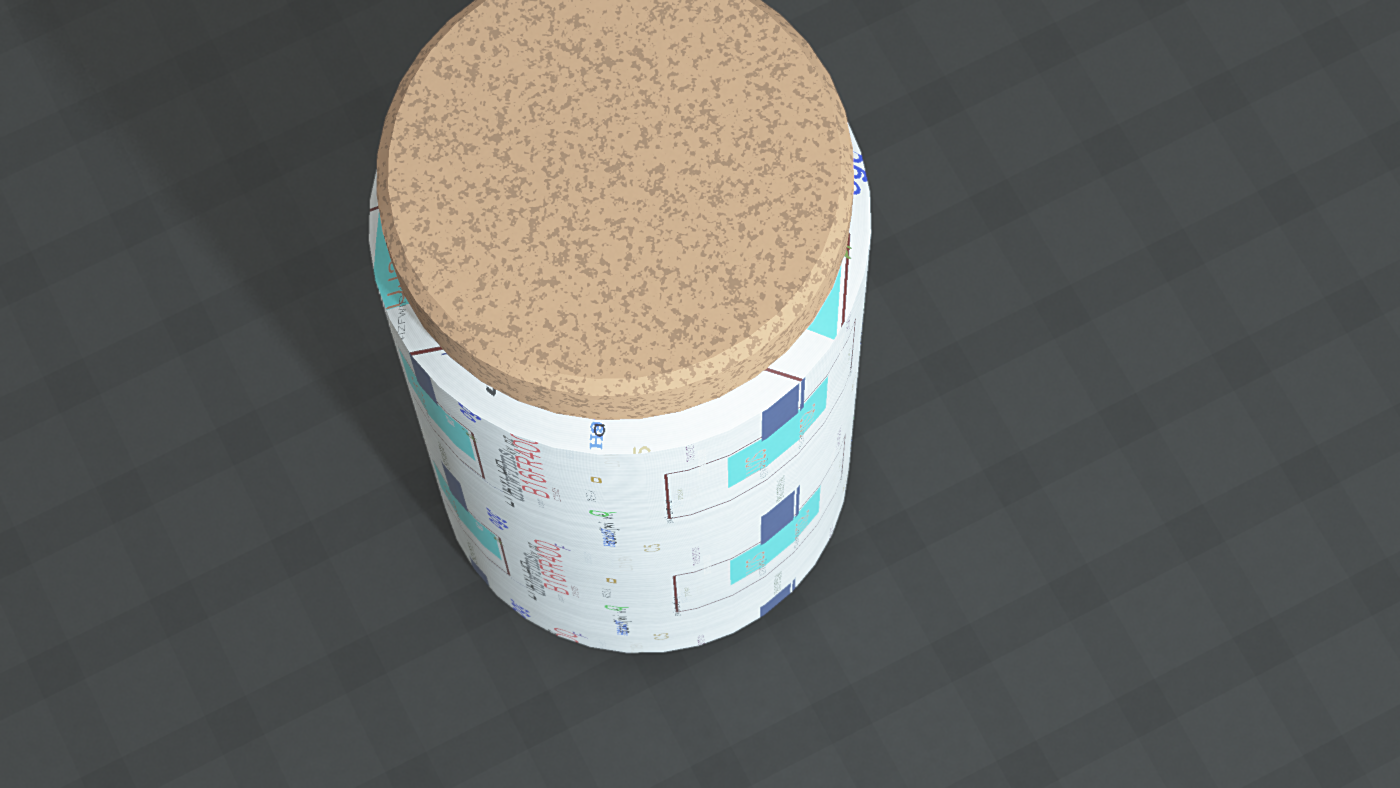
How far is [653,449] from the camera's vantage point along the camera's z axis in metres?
0.484

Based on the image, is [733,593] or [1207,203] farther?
[1207,203]

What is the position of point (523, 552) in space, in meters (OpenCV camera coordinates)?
(-0.031, 0.028, 0.551)

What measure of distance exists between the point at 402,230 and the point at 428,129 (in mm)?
17

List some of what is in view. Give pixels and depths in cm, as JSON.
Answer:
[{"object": "jar", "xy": [627, 305], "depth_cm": 47.0}]

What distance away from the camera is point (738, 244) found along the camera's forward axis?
473 mm

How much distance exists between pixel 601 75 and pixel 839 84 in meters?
0.165

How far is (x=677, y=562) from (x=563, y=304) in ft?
0.278

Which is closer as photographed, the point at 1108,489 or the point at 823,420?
the point at 823,420

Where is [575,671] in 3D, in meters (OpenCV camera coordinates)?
(-0.024, 0.053, 0.601)

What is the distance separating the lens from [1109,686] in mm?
599

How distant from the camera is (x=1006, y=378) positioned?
62.0 cm

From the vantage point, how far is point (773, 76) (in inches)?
19.00

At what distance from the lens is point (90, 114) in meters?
0.642

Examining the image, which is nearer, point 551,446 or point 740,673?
point 551,446

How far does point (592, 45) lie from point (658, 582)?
11.0 cm

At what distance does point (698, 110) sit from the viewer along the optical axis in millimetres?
481

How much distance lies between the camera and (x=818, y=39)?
0.645 meters
